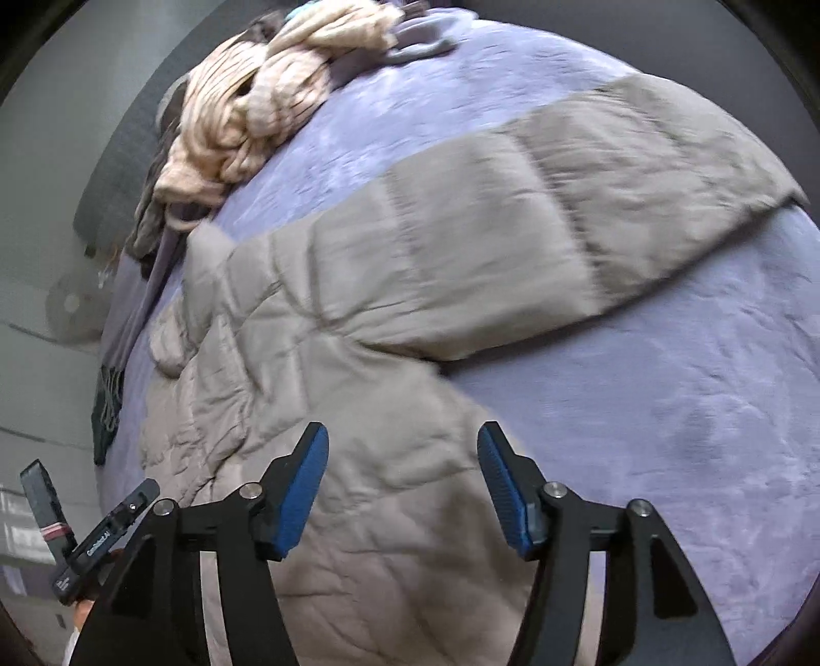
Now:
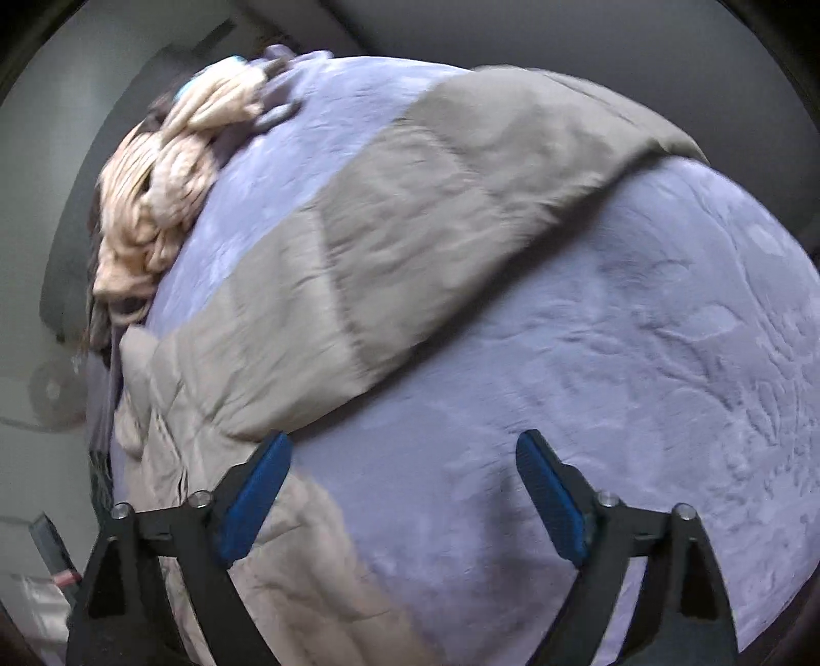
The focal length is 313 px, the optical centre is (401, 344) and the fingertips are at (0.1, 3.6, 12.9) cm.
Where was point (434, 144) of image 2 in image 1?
[647, 123]
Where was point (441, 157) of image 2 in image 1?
[656, 136]
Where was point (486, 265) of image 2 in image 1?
[715, 231]
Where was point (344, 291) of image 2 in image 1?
[576, 213]
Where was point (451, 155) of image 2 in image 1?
[665, 139]
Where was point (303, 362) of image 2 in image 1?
[536, 268]
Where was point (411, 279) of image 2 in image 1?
[656, 222]
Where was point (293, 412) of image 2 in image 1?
[511, 322]
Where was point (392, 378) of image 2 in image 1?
[619, 309]
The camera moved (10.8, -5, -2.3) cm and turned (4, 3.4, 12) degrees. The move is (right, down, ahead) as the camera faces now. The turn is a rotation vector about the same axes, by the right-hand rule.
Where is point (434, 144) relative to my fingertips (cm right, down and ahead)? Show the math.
In image 1: (647, 123)
Lens distortion: too large to triangulate
Depth: about 17.5 cm
Right of the camera: about 2.2 cm
Down from the camera: about -13.3 cm
From the fingertips = (right, down, depth) - fingertips = (2.2, -13.3, 17.5) - (0.1, 3.6, 12.9) = (2.1, -16.9, 4.6) cm
Between the fingers? no
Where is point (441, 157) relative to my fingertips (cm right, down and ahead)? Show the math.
In image 1: (656, 136)
Lens distortion: too large to triangulate
Depth: about 17.0 cm
Right of the camera: about 2.5 cm
Down from the camera: about -11.8 cm
From the fingertips = (right, down, depth) - fingertips = (2.5, -11.8, 17.0) - (0.1, 3.6, 12.9) = (2.4, -15.4, 4.1) cm
Between the fingers? no
